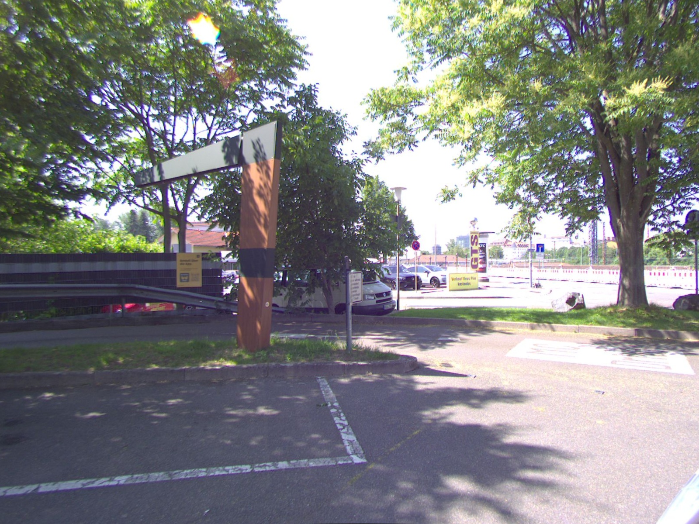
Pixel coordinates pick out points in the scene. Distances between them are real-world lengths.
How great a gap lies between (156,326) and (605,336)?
362 inches

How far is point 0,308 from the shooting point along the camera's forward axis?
31.0 ft

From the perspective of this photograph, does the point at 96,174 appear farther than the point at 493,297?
No

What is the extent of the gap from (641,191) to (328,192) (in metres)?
7.16

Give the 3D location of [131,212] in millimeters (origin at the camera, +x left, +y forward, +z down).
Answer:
(5630, 11414, -1249)

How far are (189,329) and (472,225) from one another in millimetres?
23519

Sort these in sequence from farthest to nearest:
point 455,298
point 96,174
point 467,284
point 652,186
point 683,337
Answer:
point 467,284 > point 455,298 > point 96,174 > point 652,186 > point 683,337

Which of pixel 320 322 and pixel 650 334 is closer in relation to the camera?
pixel 650 334

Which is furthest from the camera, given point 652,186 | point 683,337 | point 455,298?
point 455,298

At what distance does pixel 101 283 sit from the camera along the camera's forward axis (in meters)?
10.6

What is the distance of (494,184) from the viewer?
1450cm

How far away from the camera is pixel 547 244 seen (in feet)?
96.4

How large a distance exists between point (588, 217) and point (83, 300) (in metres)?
14.3

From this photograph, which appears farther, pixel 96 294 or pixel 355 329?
pixel 96 294

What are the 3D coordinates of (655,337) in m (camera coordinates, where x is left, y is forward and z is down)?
(-5.78, 8.04, 1.38)

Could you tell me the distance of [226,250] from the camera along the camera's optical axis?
61.6 m

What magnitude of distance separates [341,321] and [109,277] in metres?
5.70

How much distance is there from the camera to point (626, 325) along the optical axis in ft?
27.7

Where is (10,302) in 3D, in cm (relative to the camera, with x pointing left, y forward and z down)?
(727, 955, 83)

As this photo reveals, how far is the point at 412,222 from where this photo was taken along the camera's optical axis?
78.7 meters

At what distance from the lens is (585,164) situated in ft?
37.8

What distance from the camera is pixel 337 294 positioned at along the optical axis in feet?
41.6

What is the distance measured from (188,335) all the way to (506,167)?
9.42 metres
